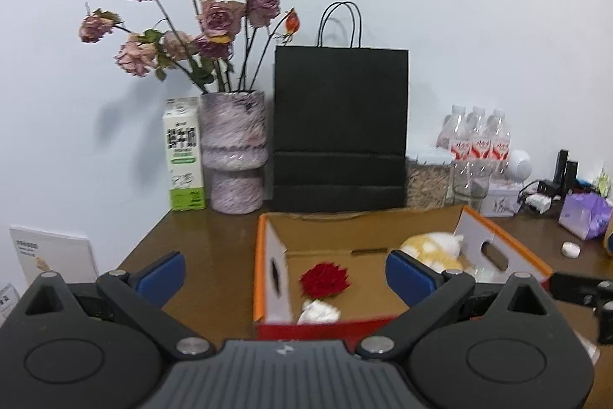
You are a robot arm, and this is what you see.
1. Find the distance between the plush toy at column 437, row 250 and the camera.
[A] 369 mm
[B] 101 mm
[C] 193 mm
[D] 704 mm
[A]
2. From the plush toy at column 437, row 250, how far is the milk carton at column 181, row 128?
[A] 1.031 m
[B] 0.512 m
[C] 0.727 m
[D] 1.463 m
[B]
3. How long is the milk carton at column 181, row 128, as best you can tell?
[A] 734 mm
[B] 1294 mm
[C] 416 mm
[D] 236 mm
[D]
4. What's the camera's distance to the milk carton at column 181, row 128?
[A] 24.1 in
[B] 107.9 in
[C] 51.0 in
[A]
